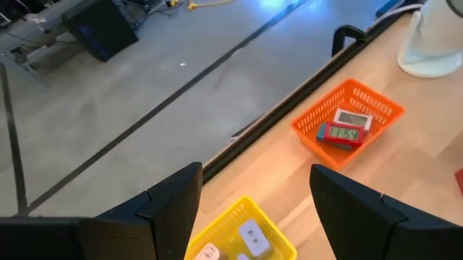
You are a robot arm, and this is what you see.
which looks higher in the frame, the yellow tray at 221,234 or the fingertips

The fingertips.

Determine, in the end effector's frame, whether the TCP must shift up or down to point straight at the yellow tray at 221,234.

Down.

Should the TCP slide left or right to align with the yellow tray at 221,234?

Left.

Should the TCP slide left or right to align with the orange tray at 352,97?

Right.

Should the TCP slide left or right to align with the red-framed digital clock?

Right.

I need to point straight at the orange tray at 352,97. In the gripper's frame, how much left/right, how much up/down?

Right: 217 mm, down: 34 mm.

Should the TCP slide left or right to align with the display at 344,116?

Right.

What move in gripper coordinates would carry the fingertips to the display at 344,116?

Right: 197 mm, down: 66 mm, forward: 326 mm.

